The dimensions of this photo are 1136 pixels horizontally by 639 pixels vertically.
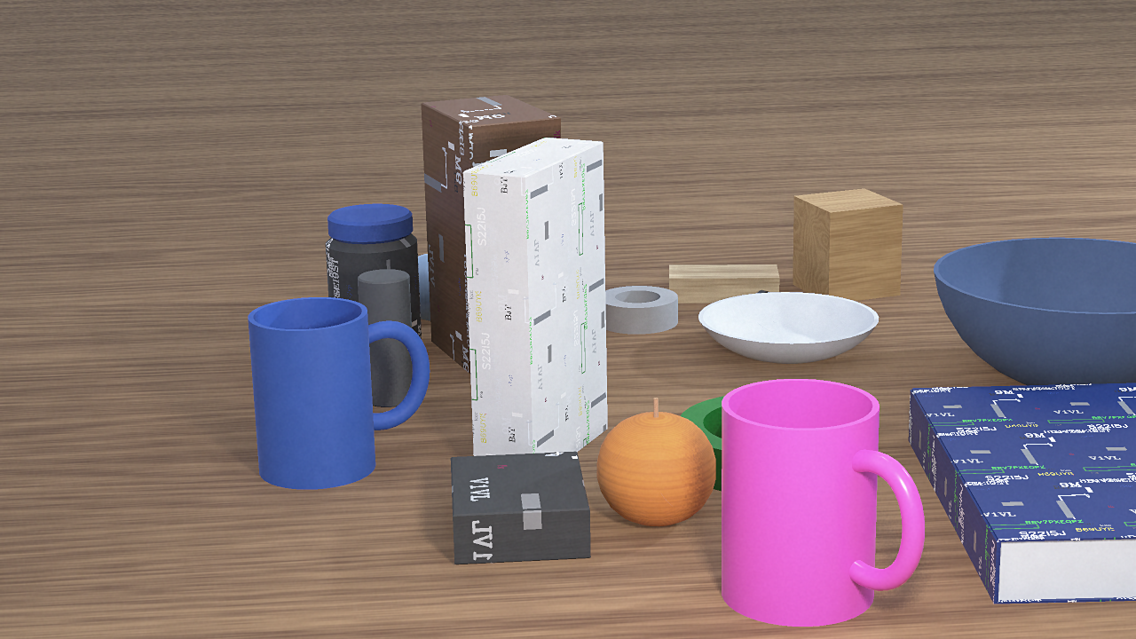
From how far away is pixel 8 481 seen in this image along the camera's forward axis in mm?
1061

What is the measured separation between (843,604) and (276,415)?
1.118ft

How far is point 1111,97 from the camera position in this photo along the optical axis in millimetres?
2140

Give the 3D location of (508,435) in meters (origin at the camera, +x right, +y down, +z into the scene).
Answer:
(-0.033, 0.064, 1.035)

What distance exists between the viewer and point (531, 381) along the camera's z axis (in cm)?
101.9

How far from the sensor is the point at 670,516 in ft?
3.149

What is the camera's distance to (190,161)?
1.900 metres

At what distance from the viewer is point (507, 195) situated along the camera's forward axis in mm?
994

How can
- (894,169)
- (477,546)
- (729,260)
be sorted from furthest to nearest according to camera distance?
(894,169), (729,260), (477,546)

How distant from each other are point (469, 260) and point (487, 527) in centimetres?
15.9

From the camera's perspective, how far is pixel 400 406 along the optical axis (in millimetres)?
1080

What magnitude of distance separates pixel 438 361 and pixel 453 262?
7.2 cm

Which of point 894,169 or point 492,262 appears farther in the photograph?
point 894,169

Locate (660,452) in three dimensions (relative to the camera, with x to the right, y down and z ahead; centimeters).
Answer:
(4.7, 6.7, 95.0)

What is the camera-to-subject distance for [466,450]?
3.586ft

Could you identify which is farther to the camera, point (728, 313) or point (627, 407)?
point (728, 313)

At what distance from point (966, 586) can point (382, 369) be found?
1.353ft
